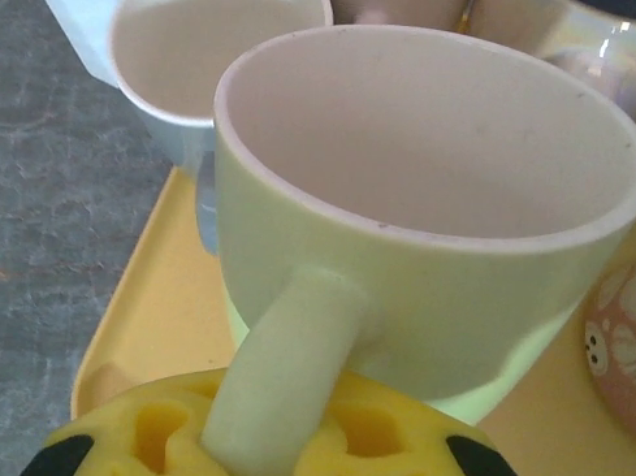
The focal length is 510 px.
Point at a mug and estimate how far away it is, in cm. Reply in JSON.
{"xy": [428, 191], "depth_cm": 13.6}
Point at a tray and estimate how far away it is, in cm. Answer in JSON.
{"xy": [163, 328], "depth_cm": 23.8}
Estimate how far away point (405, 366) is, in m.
0.083
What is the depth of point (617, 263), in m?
0.225
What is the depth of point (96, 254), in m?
0.262
